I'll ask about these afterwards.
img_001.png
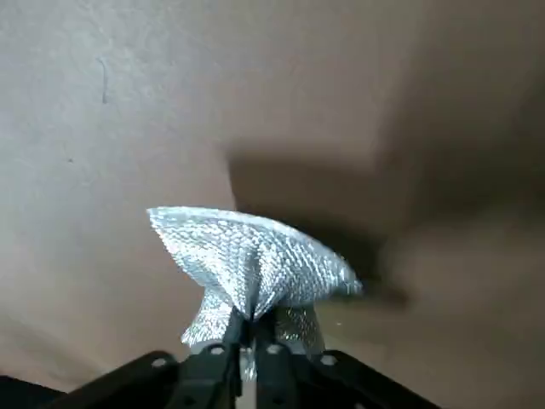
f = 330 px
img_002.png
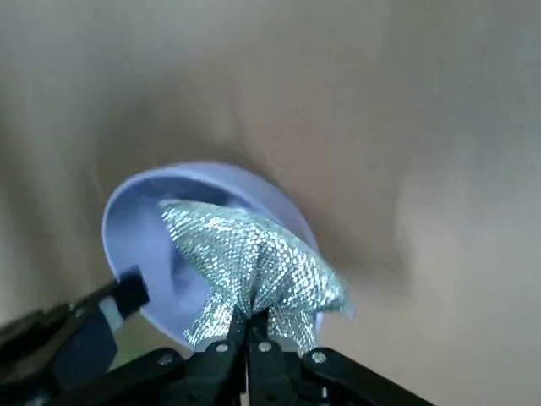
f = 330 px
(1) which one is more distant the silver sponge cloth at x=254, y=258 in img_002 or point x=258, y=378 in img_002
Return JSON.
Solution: {"answer": "silver sponge cloth at x=254, y=258 in img_002"}
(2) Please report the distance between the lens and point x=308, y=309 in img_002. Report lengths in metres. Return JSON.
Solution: {"answer_m": 0.137}
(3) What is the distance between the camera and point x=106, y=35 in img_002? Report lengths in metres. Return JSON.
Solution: {"answer_m": 0.201}
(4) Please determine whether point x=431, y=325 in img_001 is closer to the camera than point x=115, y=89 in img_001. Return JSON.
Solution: {"answer": false}
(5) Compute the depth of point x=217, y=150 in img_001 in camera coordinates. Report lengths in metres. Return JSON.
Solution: {"answer_m": 0.140}
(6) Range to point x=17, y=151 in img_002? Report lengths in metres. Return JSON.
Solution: {"answer_m": 0.265}
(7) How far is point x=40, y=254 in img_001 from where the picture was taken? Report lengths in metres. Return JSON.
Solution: {"answer_m": 0.263}
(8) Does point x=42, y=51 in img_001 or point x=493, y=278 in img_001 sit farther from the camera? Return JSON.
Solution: {"answer": "point x=493, y=278 in img_001"}
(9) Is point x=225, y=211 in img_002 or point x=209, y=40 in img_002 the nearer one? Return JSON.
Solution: {"answer": "point x=225, y=211 in img_002"}
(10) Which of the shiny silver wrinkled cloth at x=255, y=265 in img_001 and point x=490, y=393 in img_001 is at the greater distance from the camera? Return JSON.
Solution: {"answer": "point x=490, y=393 in img_001"}
